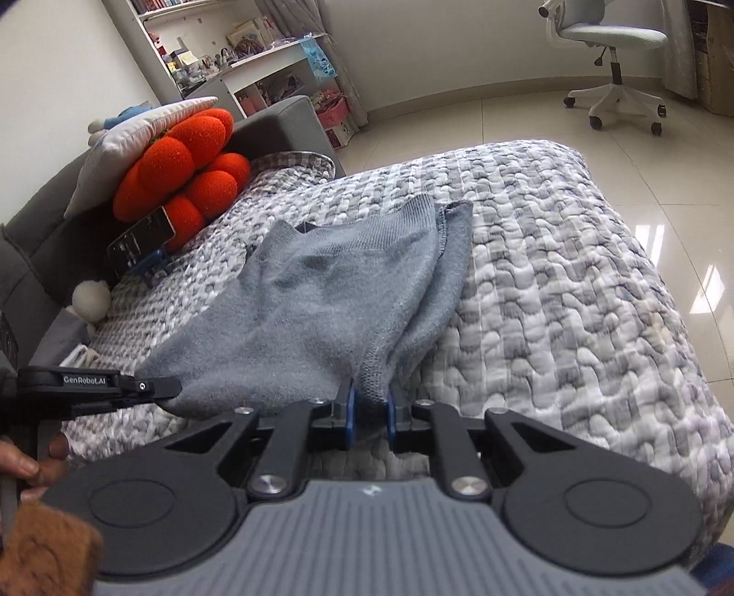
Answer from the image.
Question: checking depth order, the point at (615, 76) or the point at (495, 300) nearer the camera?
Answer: point at (495, 300)

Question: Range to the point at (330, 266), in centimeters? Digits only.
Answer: 28.3

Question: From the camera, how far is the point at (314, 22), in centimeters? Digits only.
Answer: 154.6

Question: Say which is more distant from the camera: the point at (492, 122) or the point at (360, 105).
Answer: point at (360, 105)

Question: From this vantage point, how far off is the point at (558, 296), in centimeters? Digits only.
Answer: 23.2

